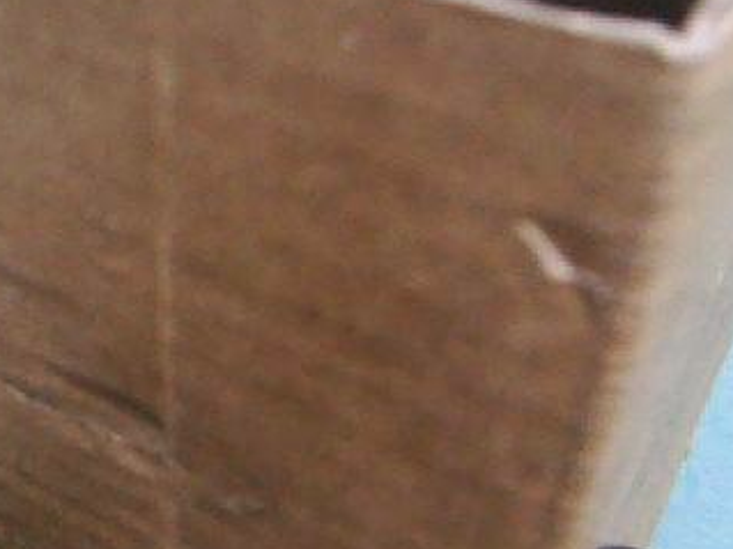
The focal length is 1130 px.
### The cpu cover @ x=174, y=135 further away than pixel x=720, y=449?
I'd need a view that shows the cpu cover, and this one doesn't.

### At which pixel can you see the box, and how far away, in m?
x=219, y=240, 0.082 m

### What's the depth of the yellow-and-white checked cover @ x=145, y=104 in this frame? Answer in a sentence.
No yellow-and-white checked cover in view, so I can't say.

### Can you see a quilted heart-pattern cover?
no

